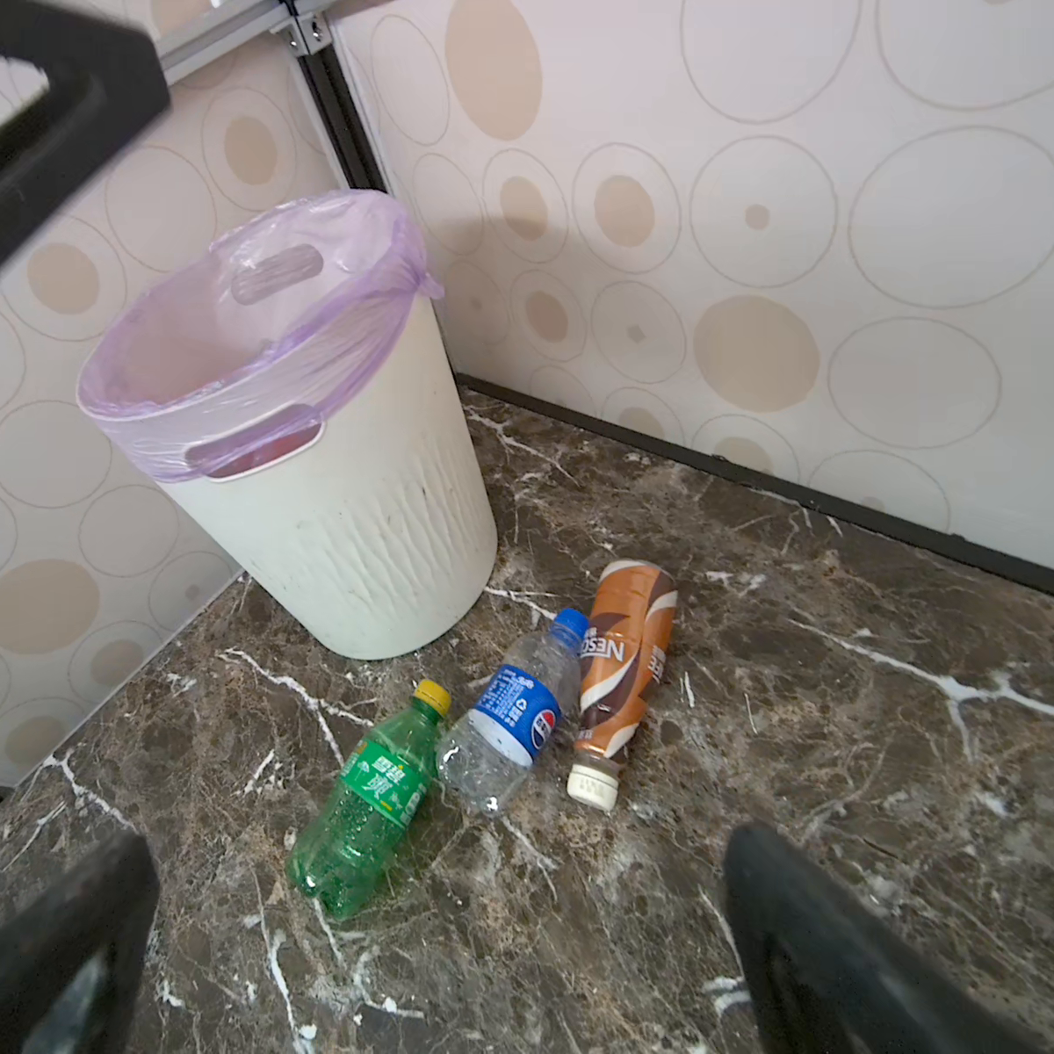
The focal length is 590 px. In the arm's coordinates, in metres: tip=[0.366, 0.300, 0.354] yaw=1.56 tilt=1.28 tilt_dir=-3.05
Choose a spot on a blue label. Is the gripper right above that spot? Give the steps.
Blue label: pixel (510, 722)
Spot straight below the gripper: below the image
Error right in the image: about -0.042 m
Error up in the image: about 0.172 m
Image right, in the arm's axes = (cos(yaw), sin(yaw)) = (cos(1.56), sin(1.56)) = (0.011, 1.000)
Image up, in the arm's axes = (-sin(yaw), cos(yaw)) = (-1.000, 0.011)
Move = error right * image right + error up * image up = -0.042 * (0.011, 1.000) + 0.172 * (-1.000, 0.011) = (-0.172, -0.040) m
Goal = tip + move = (0.366, 0.300) + (-0.172, -0.040) = (0.194, 0.260) m
Length of the move = sqrt((-0.172)^2 + (-0.040)^2) = 0.177 m
Lined up (within 0.02 m)? 0.177 >= 0.02, so no
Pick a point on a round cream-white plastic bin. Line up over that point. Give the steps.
Round cream-white plastic bin: pixel (383, 538)
Spot straight below the gripper: below the image
Error right in the image: about -0.106 m
Error up in the image: about 0.278 m
Image right, in the arm's axes = (cos(yaw), sin(yaw)) = (cos(1.56), sin(1.56)) = (0.011, 1.000)
Image up, in the arm's axes = (-sin(yaw), cos(yaw)) = (-1.000, 0.011)
Move = error right * image right + error up * image up = -0.106 * (0.011, 1.000) + 0.278 * (-1.000, 0.011) = (-0.279, -0.103) m
Goal = tip + move = (0.366, 0.300) + (-0.279, -0.103) = (0.087, 0.197) m
Length of the move = sqrt((-0.279)^2 + (-0.103)^2) = 0.297 m
Lined up to begin with (within 0.02 m)? 0.297 >= 0.02, so no
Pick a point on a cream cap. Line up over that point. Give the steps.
Cream cap: pixel (595, 784)
Spot straight below the gripper: below the image
Error right in the image: about 0.007 m
Error up in the image: about 0.133 m
Image right, in the arm's axes = (cos(yaw), sin(yaw)) = (cos(1.56), sin(1.56)) = (0.011, 1.000)
Image up, in the arm's axes = (-sin(yaw), cos(yaw)) = (-1.000, 0.011)
Move = error right * image right + error up * image up = 0.007 * (0.011, 1.000) + 0.133 * (-1.000, 0.011) = (-0.133, 0.008) m
Goal = tip + move = (0.366, 0.300) + (-0.133, 0.008) = (0.233, 0.308) m
Length of the move = sqrt((-0.133)^2 + 0.008^2) = 0.133 m
Lined up to begin with (within 0.02 m)? 0.133 >= 0.02, so no
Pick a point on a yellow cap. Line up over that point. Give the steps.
Yellow cap: pixel (433, 696)
Spot straight below the gripper: below the image
Error right in the image: about -0.102 m
Error up in the image: about 0.209 m
Image right, in the arm's axes = (cos(yaw), sin(yaw)) = (cos(1.56), sin(1.56)) = (0.011, 1.000)
Image up, in the arm's axes = (-sin(yaw), cos(yaw)) = (-1.000, 0.011)
Move = error right * image right + error up * image up = -0.102 * (0.011, 1.000) + 0.209 * (-1.000, 0.011) = (-0.210, -0.100) m
Goal = tip + move = (0.366, 0.300) + (-0.210, -0.100) = (0.156, 0.200) m
Length of the move = sqrt((-0.210)^2 + (-0.100)^2) = 0.233 m
Lined up to begin with (within 0.02 m)? 0.233 >= 0.02, so no
